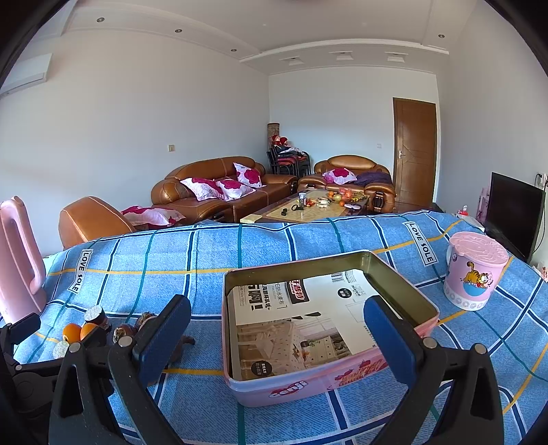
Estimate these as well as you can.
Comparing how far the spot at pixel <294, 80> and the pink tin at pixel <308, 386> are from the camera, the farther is the spot at pixel <294, 80>.
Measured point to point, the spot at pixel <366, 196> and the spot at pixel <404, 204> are 6.8 feet apart.
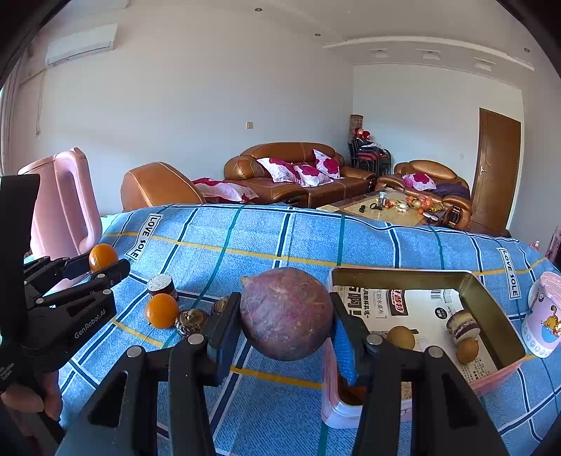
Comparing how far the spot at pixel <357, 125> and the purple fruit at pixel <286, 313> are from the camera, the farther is the spot at pixel <357, 125>.
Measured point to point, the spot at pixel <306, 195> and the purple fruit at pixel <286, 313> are 6.8 feet apart.
